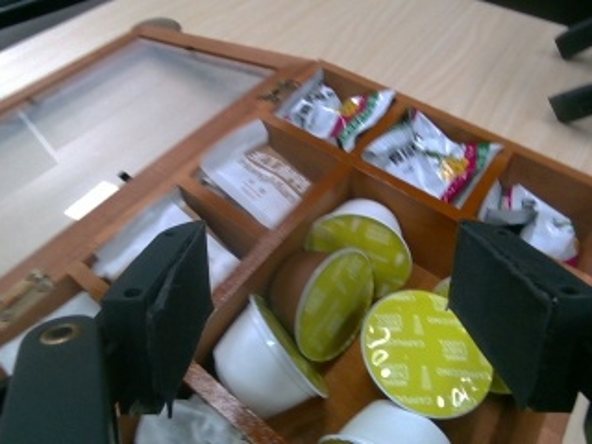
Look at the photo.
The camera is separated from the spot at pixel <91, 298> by 7 in.
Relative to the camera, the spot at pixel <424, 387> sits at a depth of 6 in.
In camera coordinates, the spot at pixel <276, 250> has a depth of 7 in.
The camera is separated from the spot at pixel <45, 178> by 10 in.
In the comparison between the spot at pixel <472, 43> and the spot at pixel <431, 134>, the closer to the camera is the spot at pixel <431, 134>.
